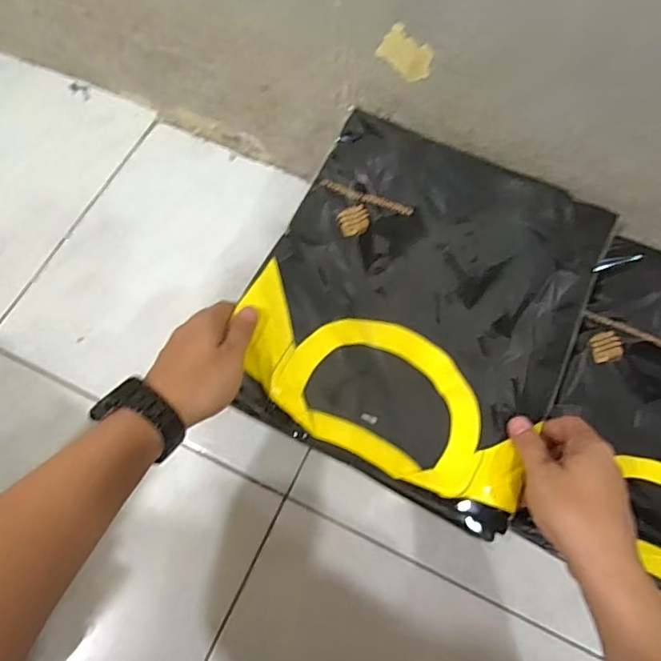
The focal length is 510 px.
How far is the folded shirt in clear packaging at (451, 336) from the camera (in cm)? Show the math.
Endpoints: (474, 156), (357, 459)
True size ≈ 29.5 cm
Size in pixels = √((474 - 357)² + (459 - 156)²) = 325 px
Depth = focal length · true size / size in pixels = 510 · 29.5 / 325 = 46.3 cm
